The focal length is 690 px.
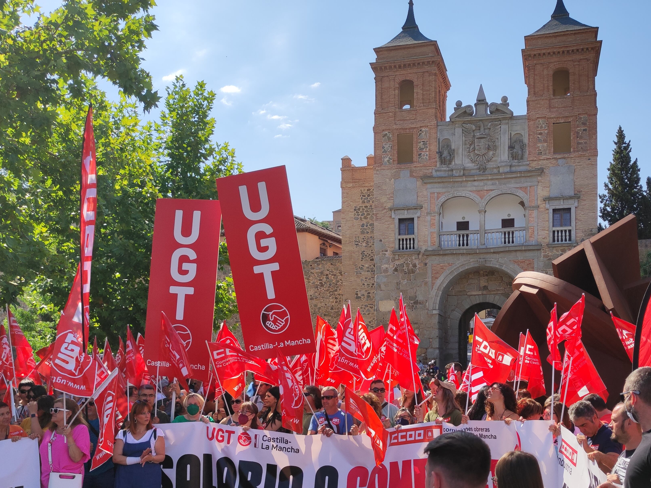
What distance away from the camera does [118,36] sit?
11308mm

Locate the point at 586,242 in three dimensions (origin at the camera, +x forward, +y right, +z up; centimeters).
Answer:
(1155, 448, 2)

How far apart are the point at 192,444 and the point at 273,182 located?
9.23 ft

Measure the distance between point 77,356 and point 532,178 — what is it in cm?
2423

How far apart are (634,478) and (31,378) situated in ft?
30.5

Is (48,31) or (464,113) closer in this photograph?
(48,31)

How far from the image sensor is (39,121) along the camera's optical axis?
1042 cm

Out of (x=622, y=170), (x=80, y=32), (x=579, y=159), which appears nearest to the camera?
(x=80, y=32)

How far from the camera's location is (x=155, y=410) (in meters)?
7.98

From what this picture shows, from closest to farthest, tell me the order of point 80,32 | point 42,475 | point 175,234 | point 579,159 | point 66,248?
point 42,475 → point 175,234 → point 80,32 → point 66,248 → point 579,159

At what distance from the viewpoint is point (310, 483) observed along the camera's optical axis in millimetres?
6066

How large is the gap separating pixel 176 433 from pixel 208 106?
49.8 feet

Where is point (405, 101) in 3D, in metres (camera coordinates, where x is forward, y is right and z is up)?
(31.07, 3.64, 6.49)

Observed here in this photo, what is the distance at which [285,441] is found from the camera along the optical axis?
624cm

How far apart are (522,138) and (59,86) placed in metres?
21.1

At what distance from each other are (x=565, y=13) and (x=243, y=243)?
27044mm

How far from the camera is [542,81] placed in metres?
28.5

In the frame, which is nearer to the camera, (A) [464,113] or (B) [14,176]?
(B) [14,176]

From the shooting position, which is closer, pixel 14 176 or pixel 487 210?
pixel 14 176

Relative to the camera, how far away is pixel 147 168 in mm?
19492

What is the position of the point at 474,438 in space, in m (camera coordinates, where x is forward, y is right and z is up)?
(2.58, 0.57, -0.74)

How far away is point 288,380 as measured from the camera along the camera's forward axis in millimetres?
6465

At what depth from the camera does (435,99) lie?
29.7 m
